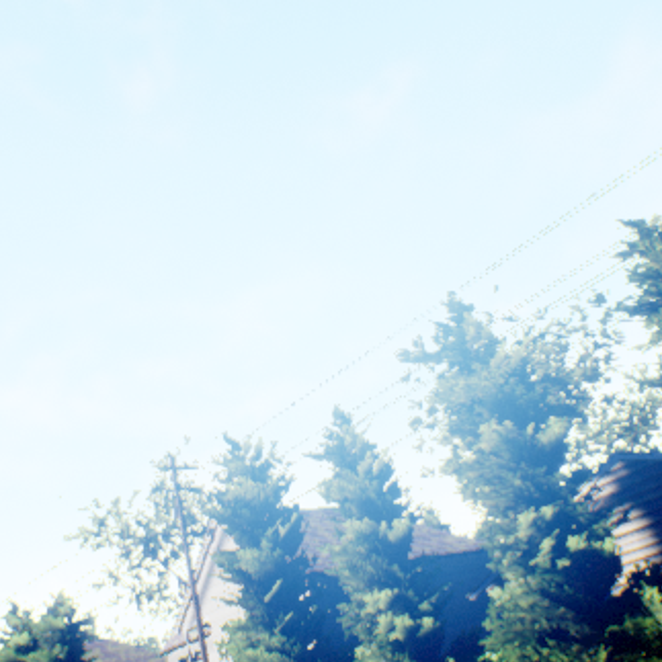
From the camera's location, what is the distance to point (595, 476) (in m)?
19.5

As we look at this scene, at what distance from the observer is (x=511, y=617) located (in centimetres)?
1695

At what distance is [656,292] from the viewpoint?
1533 centimetres

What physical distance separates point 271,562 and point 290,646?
2.70m

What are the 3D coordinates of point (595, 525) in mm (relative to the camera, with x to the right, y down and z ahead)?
(5974, 4488, 15595)

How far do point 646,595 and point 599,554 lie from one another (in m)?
1.27

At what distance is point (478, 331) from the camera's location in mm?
19148

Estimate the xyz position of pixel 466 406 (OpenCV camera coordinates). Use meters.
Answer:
(3.64, 2.13, 18.42)

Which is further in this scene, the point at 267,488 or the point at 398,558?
the point at 267,488

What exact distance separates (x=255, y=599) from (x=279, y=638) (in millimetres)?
1529

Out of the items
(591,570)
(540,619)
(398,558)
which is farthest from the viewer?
(398,558)

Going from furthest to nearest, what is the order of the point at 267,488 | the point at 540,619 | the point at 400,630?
1. the point at 267,488
2. the point at 400,630
3. the point at 540,619

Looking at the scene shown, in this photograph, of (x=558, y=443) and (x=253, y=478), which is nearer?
(x=558, y=443)

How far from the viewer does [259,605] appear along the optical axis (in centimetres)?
2261

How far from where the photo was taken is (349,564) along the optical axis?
20.2 metres

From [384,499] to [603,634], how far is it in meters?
6.95

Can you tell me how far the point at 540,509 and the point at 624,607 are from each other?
115 inches

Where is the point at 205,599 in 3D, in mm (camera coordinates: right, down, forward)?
(-6594, 13934, 33866)

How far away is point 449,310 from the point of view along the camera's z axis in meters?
19.7

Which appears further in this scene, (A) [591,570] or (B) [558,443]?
(B) [558,443]

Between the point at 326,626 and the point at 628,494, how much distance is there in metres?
15.0

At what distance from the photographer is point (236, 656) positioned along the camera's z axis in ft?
74.0

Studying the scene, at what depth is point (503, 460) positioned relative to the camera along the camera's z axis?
1776cm
